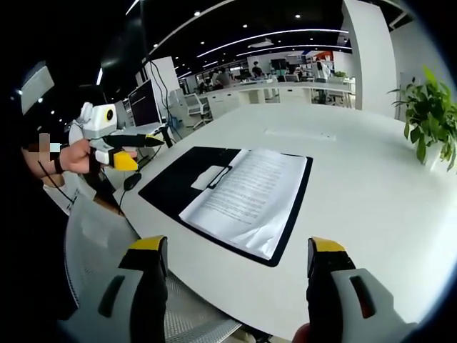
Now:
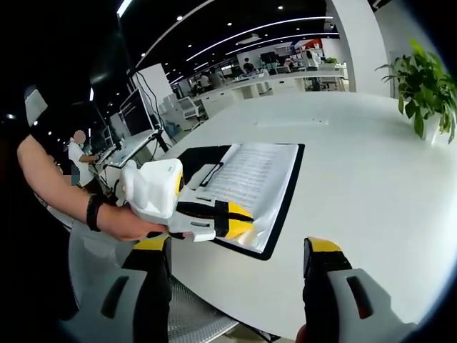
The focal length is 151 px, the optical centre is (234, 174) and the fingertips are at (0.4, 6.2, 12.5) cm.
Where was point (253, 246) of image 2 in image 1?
[262, 252]
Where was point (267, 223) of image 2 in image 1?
[276, 231]
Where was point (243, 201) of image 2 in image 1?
[251, 206]
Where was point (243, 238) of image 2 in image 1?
[250, 243]
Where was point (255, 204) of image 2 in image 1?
[263, 210]
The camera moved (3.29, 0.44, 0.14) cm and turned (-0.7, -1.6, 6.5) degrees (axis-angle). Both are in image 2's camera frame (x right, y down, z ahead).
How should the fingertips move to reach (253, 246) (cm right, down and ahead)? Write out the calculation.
Match in image 1: (262, 252)
Lens distortion: too large to triangulate
Depth by eye ≈ 20.5 cm
Right of the camera ≈ 2.9 cm
Down from the camera ≈ 10.6 cm
From the fingertips = (right, down, depth) - fingertips = (2.9, 10.6, 20.5) - (0.4, 6.2, 12.5) = (2.5, 4.4, 8.0) cm
Would the fingertips close on that exact spot? no
